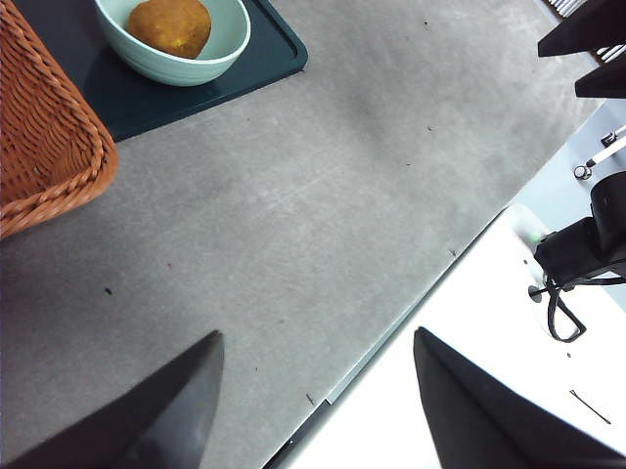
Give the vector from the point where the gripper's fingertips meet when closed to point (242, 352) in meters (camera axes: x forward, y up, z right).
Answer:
(0.193, -0.054, -0.057)

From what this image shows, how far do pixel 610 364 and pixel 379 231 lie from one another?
30.5cm

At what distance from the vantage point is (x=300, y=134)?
0.432 meters

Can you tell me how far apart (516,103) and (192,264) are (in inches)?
21.28

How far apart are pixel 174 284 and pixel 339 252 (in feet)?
0.474

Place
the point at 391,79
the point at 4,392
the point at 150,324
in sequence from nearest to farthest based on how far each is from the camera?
the point at 4,392
the point at 150,324
the point at 391,79

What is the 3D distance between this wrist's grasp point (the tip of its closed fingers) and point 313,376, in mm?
222

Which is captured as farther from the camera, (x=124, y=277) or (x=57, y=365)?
(x=124, y=277)

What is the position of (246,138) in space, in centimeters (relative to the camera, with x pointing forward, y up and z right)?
(40.1, 8.8, -6.6)

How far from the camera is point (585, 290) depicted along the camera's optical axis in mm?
520

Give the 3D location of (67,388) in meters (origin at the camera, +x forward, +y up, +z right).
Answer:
(0.261, -0.090, -0.148)

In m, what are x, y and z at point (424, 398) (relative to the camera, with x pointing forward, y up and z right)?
(0.111, -0.041, 0.026)

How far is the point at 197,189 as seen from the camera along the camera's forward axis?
0.356 meters

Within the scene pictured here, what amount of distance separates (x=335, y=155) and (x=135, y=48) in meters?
0.197

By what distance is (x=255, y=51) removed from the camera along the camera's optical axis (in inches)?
17.67

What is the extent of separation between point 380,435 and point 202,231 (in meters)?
0.205

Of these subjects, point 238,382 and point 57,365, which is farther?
point 238,382

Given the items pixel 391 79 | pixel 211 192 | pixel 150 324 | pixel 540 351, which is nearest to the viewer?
pixel 150 324

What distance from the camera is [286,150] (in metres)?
0.415

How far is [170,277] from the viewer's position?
31.6cm

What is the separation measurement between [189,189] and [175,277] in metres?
0.075

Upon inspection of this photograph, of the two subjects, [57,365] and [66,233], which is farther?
[66,233]

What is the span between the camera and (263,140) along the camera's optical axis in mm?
408

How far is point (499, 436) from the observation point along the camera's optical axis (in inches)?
2.92

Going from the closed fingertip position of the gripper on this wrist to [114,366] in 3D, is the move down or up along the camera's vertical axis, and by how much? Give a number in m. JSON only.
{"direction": "down", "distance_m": 0.052}

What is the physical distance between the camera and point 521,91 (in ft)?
2.194

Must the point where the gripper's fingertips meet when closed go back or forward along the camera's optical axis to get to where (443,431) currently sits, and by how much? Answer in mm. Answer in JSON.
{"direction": "back", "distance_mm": 24}
